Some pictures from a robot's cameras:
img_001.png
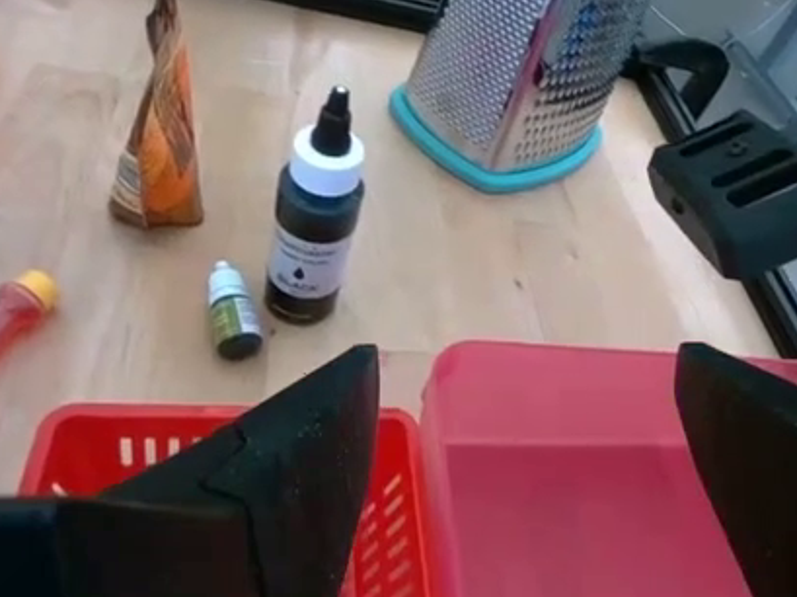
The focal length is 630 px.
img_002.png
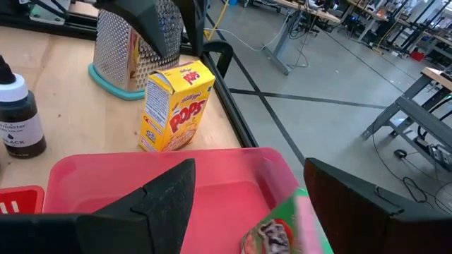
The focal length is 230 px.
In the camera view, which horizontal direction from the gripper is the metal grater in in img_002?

left

